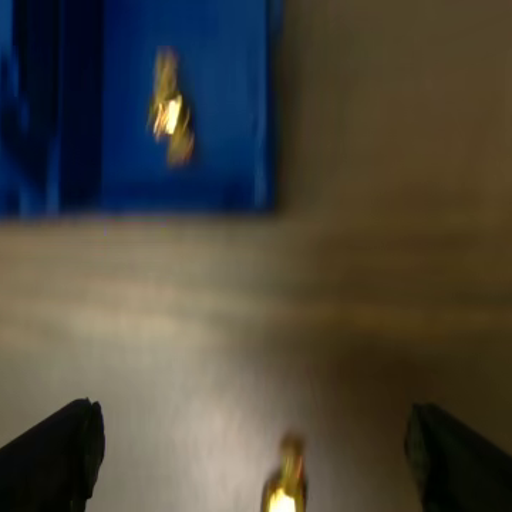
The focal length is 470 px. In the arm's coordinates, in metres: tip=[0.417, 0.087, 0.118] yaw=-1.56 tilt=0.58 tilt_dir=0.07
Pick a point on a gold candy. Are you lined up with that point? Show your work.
Gold candy: pixel (283, 484)
Going straight down, the gripper lands at: (271, 345)
Error right in the picture ≈ 0.007 m
Error up in the picture ≈ -0.064 m
Picture right, in the arm's axes = (cos(yaw), sin(yaw)) = (cos(-1.56), sin(-1.56)) = (0.011, -1.000)
Picture up, in the arm's axes = (-sin(yaw), cos(yaw)) = (1.000, 0.011)
Move = error right * picture right + error up * picture up = 0.007 * (0.011, -1.000) + (-0.064) * (1.000, 0.011) = (-0.064, -0.008) m
Target = tip + move = (0.417, 0.087) + (-0.064, -0.008) = (0.353, 0.079) m
Length of the move = sqrt((-0.064)^2 + (-0.008)^2) = 0.064 m
Lined up (within 0.02 m)? 0.064 >= 0.02, so no
